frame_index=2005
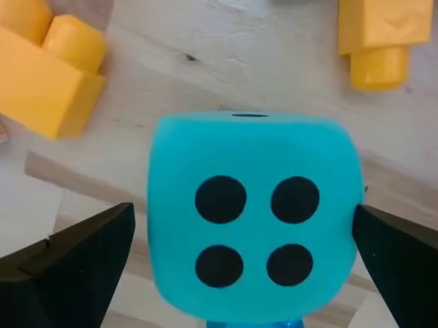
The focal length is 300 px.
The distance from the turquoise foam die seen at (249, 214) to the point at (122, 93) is 11.0 cm.
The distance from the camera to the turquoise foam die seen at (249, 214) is 10.3 cm.
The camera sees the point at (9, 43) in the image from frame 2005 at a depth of 13.6 cm.
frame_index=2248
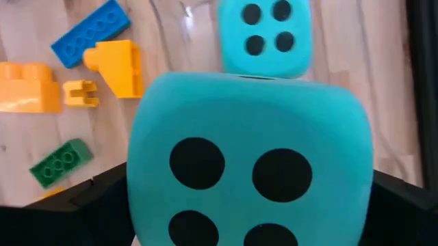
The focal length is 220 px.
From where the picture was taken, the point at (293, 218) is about 6.5 cm away.
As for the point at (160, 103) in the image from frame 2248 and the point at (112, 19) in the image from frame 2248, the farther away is the point at (112, 19) in the image from frame 2248.
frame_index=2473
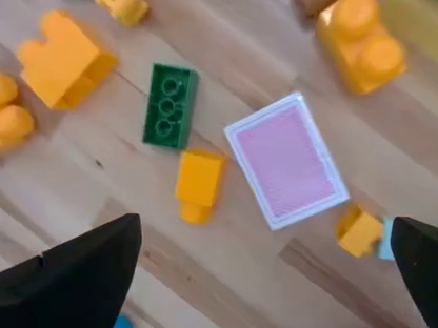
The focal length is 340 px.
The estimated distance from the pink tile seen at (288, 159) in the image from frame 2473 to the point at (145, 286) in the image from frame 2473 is 18.0 cm.
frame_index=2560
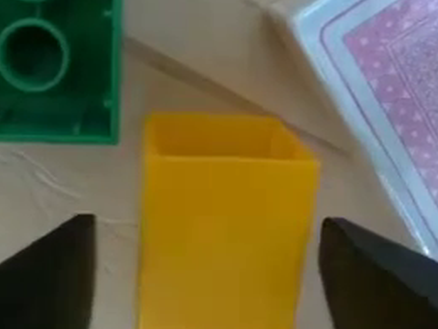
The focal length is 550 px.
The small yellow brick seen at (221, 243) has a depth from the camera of 9.9 cm.
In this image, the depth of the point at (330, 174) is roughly 13.3 cm.
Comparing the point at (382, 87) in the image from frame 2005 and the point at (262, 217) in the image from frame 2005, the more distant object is the point at (382, 87) in the image from frame 2005.
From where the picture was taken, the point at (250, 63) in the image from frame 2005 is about 16.6 cm away.
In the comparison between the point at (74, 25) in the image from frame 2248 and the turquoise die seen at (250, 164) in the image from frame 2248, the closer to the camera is the turquoise die seen at (250, 164) in the image from frame 2248.
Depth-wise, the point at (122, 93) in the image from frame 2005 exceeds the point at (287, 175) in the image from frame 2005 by 6.9 cm.
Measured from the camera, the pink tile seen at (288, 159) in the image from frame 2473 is 26.2 cm away.
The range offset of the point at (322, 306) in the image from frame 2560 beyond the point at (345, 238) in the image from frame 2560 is 4.9 cm.
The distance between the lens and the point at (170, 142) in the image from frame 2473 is 28.1 cm.
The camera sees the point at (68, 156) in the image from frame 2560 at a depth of 12.3 cm.
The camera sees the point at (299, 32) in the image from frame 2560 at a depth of 10.3 cm.
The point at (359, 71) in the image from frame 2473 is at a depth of 22.0 cm.
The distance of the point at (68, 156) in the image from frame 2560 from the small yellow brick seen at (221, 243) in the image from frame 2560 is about 4.5 cm.
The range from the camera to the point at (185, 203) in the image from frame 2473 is 27.4 cm.
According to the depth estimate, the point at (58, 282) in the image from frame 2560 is 7.7 cm from the camera.
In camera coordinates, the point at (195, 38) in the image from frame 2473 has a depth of 28.2 cm.
